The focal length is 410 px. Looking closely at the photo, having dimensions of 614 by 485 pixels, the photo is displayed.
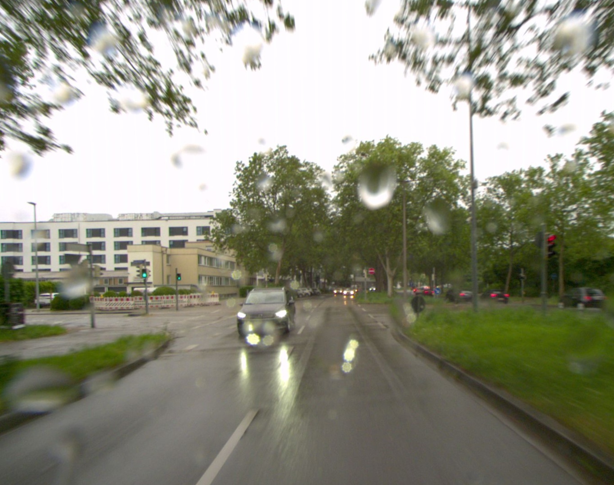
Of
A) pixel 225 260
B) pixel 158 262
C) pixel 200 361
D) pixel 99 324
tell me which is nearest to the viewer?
pixel 200 361

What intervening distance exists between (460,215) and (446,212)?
22.5 ft

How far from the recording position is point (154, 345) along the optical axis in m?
12.2

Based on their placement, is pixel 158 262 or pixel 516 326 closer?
pixel 516 326

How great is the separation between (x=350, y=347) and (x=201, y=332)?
7.66 m

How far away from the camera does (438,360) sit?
769 centimetres

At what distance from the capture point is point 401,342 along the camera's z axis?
11.6m

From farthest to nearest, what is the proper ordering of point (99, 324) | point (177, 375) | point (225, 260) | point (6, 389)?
point (225, 260), point (99, 324), point (177, 375), point (6, 389)

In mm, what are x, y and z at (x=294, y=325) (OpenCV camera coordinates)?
(-384, 3143, 15409)

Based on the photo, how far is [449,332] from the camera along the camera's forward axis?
417 inches

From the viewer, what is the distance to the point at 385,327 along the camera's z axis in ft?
57.2

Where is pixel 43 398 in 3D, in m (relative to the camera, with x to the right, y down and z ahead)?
(-3.91, 2.36, 6.40)

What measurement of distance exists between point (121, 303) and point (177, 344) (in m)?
23.6

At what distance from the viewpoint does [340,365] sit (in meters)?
9.08

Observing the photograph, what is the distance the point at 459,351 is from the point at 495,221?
38091 millimetres

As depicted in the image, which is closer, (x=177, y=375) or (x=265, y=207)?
(x=177, y=375)

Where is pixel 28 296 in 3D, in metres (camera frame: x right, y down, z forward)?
(-12.20, 2.52, 19.52)

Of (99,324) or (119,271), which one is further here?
(119,271)

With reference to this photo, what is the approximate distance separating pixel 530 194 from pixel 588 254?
753cm

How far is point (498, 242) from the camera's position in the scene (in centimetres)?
4314

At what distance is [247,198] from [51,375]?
1636 inches

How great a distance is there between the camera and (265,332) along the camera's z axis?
1379 cm

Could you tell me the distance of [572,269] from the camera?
39.9 meters
